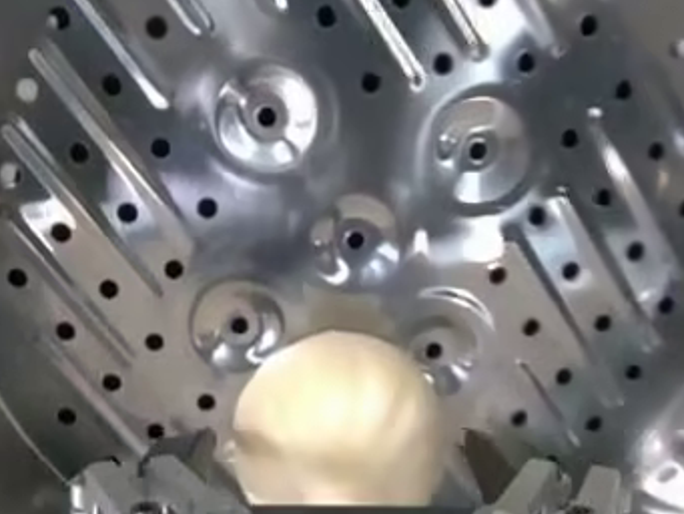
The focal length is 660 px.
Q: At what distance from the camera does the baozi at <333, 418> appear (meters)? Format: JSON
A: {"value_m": 0.224}
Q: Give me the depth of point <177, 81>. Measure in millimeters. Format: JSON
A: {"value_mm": 217}
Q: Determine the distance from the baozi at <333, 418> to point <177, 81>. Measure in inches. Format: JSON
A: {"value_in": 4.9}
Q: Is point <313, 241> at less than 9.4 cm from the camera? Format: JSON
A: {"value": false}
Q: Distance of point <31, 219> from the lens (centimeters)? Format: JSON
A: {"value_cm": 22.1}
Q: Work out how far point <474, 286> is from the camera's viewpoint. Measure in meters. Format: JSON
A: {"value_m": 0.238}
